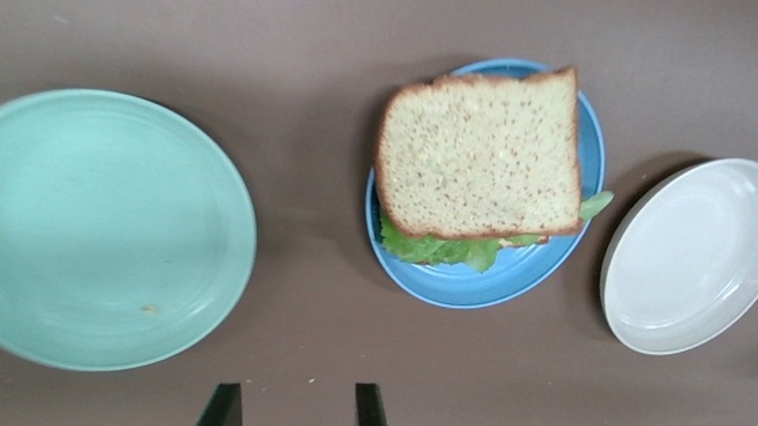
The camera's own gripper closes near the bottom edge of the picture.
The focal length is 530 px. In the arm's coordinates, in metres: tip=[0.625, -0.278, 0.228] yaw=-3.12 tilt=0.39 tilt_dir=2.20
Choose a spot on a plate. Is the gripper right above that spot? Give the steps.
Plate: at (87, 229)
Spot straight below the gripper: (242, 188)
Offset right in the image: about -0.107 m
Offset up in the image: about -0.025 m
Image right, in the arm's axes = (cos(yaw), sin(yaw)) = (cos(-3.12), sin(-3.12)) = (-1.000, -0.022)
Image up, in the arm's axes = (-sin(yaw), cos(yaw)) = (0.022, -1.000)
Move = offset right * image right + offset up * image up = -0.107 * (-1.000, -0.022) + (-0.025) * (0.022, -1.000) = (0.106, 0.027) m
Target = tip + move = (0.625, -0.278) + (0.106, 0.027) = (0.731, -0.251) m
Length of the move = sqrt(0.106^2 + 0.027^2) = 0.109 m
Lined up (within 0.02 m)? 0.109 >= 0.02, so no
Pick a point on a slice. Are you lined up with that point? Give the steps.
Slice: at (477, 150)
Spot straight below the gripper: (242, 188)
Offset right in the image: about 0.156 m
Offset up in the image: about 0.022 m
Image right, in the arm's axes = (cos(yaw), sin(yaw)) = (cos(-3.12), sin(-3.12)) = (-1.000, -0.022)
Image up, in the arm's axes = (-sin(yaw), cos(yaw)) = (0.022, -1.000)
Move = offset right * image right + offset up * image up = 0.156 * (-1.000, -0.022) + 0.022 * (0.022, -1.000) = (-0.156, -0.025) m
Target = tip + move = (0.625, -0.278) + (-0.156, -0.025) = (0.469, -0.303) m
Length of the move = sqrt((-0.156)^2 + (-0.025)^2) = 0.158 m
Lined up (within 0.02 m)? 0.158 >= 0.02, so no
